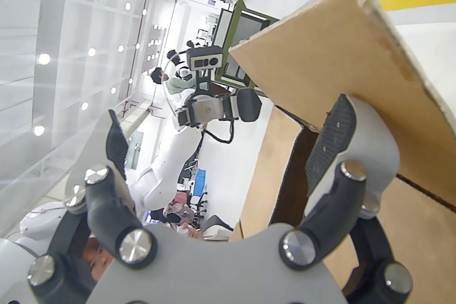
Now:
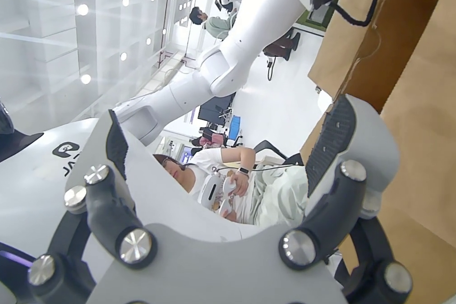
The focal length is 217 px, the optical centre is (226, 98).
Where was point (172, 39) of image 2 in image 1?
[139, 89]
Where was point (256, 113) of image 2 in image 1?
[220, 167]
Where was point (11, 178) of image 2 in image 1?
out of view
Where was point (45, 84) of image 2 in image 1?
out of view
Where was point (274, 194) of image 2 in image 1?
hidden
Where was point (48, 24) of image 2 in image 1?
[3, 73]
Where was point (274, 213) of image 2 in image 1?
out of view
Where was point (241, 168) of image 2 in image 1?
hidden
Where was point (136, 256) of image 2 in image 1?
on the gripper
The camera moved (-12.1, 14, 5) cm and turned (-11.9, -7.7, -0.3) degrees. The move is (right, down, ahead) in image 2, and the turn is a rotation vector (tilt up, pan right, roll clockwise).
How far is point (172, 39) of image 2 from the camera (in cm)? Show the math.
In image 1: (139, 89)
Lens distortion: small
With the camera's turn undone = (139, 89) rotated by (11.9, 7.7, 0.3) degrees = (169, 44)
Disparity in y = 44 − 39 = 5 px, too small to triangulate
Estimated depth ≈ 722.8 cm
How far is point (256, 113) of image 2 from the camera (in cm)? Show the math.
In image 1: (220, 167)
Lens distortion: small
With the camera's turn undone = (220, 167) rotated by (11.9, 7.7, 0.3) degrees = (249, 120)
Disparity in x = 249 − 256 = -7 px, too small to triangulate
Estimated depth ≈ 386.5 cm
